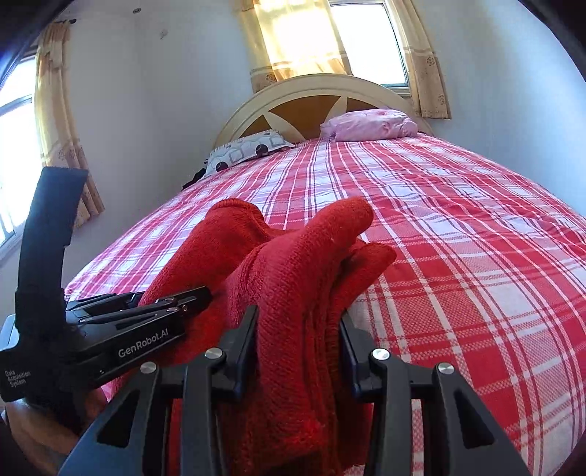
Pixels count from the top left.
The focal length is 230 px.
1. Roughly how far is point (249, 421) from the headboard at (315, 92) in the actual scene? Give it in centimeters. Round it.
Around 187 centimeters.
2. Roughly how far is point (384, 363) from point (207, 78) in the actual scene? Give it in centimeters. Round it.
Around 225 centimeters.
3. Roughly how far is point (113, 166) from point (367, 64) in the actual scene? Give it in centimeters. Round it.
Around 219 centimeters.
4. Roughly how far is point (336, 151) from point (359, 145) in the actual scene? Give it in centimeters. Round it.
Around 13 centimeters.
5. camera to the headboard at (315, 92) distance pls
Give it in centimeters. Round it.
About 141 centimeters from the camera.
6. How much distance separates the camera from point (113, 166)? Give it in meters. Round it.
Maybe 1.26 meters.
